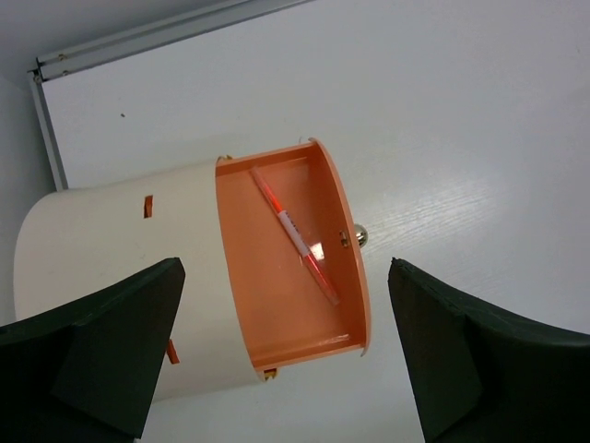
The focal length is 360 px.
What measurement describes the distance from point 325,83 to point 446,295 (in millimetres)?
515

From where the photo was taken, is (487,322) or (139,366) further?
(139,366)

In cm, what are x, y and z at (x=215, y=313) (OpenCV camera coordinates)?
(-6.2, 6.8, 26.7)

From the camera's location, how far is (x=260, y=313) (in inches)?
12.87

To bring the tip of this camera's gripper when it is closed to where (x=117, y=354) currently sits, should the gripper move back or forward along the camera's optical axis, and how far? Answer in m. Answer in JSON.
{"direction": "back", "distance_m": 0.051}

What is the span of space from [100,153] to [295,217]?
367 mm

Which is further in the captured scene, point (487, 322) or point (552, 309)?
point (552, 309)

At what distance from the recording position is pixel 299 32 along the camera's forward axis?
568mm

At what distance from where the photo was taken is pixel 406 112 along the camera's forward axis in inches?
21.82

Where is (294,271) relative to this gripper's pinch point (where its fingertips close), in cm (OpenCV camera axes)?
(0.3, 2.8, 18.4)

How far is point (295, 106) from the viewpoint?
0.552m

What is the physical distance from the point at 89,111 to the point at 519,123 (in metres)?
0.661

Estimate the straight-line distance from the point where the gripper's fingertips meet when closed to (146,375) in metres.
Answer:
0.062

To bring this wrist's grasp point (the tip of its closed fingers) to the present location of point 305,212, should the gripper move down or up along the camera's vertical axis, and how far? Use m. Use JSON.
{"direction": "up", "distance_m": 0.027}

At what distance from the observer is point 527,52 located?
22.50 inches

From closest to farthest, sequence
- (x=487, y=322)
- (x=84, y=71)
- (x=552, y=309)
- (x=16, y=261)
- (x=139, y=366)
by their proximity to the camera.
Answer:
1. (x=487, y=322)
2. (x=139, y=366)
3. (x=16, y=261)
4. (x=552, y=309)
5. (x=84, y=71)

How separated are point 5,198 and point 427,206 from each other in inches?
24.25

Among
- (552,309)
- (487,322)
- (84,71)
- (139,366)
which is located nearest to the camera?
(487,322)

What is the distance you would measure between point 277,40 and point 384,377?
1.734 ft

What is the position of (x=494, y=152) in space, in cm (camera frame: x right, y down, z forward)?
(29.9, -10.5, 54.8)

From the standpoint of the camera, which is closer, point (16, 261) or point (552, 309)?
point (16, 261)

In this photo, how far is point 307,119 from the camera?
550 mm

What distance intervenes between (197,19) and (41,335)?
615mm

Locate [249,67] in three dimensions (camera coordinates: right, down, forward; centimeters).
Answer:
(-7.6, -23.9, 55.9)

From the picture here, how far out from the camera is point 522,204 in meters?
0.537

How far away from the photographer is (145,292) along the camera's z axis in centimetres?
11.5

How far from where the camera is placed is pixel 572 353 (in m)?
0.050
